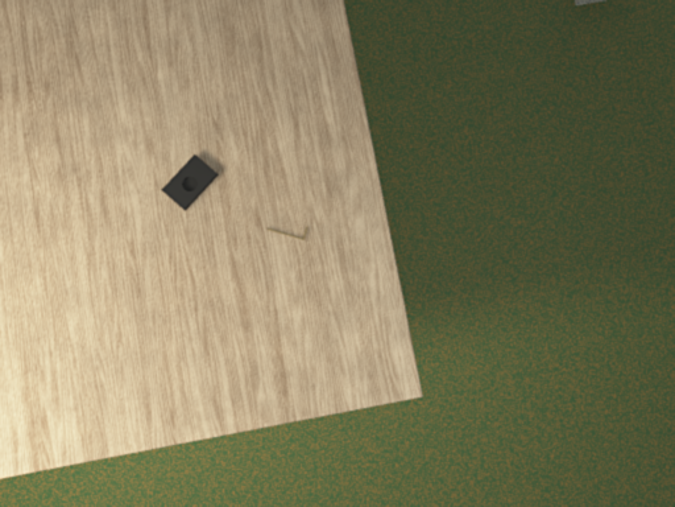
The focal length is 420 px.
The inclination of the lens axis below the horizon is 84 degrees.
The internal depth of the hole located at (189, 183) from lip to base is 0.7 cm.
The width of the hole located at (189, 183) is 2.9 cm.
